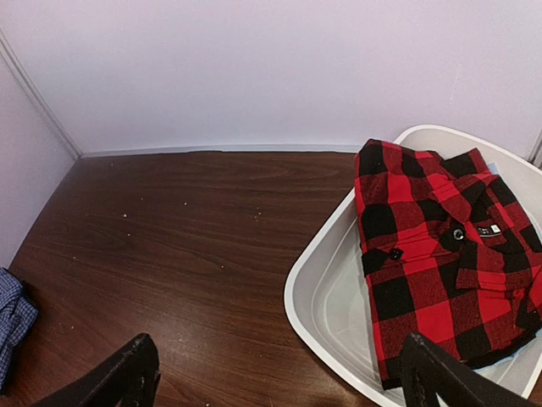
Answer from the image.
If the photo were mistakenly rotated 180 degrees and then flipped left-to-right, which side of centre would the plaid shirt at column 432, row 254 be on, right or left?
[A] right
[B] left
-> [A]
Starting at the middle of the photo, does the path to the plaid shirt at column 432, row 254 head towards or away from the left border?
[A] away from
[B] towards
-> [A]
